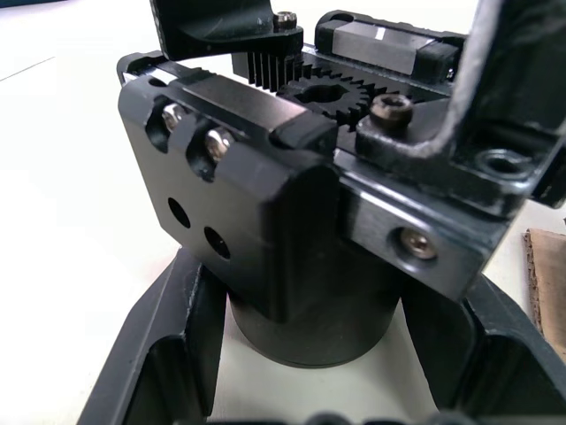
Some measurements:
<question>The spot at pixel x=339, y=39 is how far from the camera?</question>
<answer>approximately 0.071 metres</answer>
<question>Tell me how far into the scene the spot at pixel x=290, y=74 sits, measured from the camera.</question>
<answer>approximately 0.073 metres</answer>
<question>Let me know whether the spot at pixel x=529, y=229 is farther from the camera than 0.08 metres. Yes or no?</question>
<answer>yes</answer>
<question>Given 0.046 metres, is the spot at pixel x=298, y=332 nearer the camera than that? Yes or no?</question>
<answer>no</answer>
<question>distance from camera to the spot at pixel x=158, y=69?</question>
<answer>approximately 0.065 metres</answer>
